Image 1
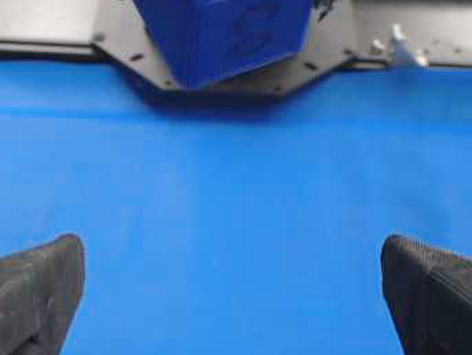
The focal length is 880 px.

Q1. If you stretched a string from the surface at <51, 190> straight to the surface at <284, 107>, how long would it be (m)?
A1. 0.171 m.

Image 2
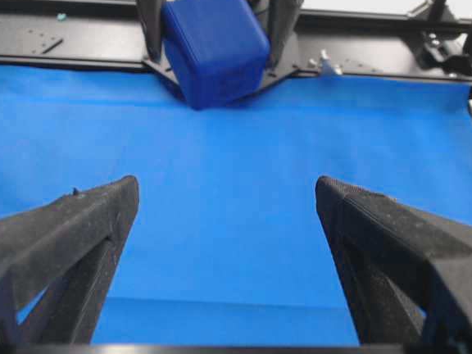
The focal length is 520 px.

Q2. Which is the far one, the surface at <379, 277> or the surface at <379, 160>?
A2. The surface at <379, 160>.

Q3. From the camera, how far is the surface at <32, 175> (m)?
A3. 0.507 m.

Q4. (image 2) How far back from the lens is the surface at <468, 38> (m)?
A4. 0.695 m.

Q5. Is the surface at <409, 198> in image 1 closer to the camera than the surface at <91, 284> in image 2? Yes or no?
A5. No.

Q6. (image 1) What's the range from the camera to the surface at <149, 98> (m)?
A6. 0.607 m.

